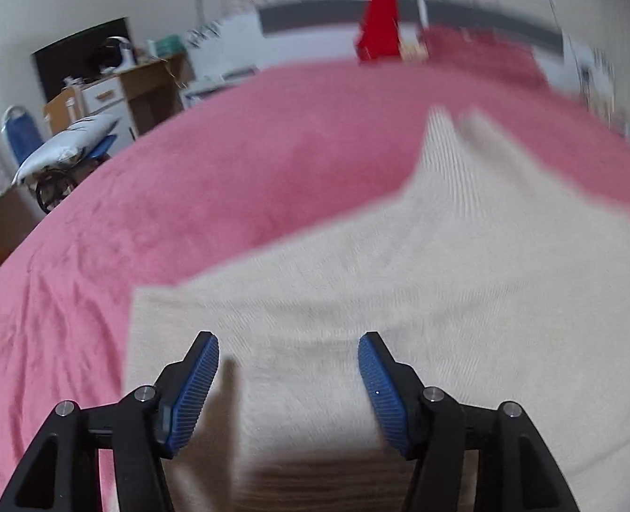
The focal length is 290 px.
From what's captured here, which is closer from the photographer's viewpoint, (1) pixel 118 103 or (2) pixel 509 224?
(2) pixel 509 224

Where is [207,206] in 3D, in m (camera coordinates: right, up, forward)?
(-0.096, 0.045, 0.244)

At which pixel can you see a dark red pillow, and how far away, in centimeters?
(481, 54), 104.6 centimeters

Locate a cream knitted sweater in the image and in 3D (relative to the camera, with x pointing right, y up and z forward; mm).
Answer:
(458, 260), at (86, -3, 157)

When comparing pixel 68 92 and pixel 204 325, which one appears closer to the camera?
pixel 204 325

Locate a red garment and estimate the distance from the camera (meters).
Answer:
(380, 26), 1.194 meters

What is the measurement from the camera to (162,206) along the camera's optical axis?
26.0 centimetres

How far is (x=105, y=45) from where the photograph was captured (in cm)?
110.7

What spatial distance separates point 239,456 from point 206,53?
7.275ft

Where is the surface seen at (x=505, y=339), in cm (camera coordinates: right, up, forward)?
(9.6, -4.1, 11.7)

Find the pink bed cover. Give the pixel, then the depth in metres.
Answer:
[199,176], 0.297 metres

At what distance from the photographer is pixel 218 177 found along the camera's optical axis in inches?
11.34

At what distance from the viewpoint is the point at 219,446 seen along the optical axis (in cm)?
9.8

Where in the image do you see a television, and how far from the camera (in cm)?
[82, 58], 106.7 cm

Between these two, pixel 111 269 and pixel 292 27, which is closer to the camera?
pixel 111 269

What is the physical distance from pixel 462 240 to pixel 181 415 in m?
0.17

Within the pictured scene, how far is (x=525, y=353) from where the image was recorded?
10.8 cm

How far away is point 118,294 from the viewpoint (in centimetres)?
17.4

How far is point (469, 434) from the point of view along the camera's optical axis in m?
0.06

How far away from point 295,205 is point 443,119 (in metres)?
0.17

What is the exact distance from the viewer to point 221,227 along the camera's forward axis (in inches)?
8.53

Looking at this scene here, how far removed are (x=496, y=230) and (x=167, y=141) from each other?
1.736 ft
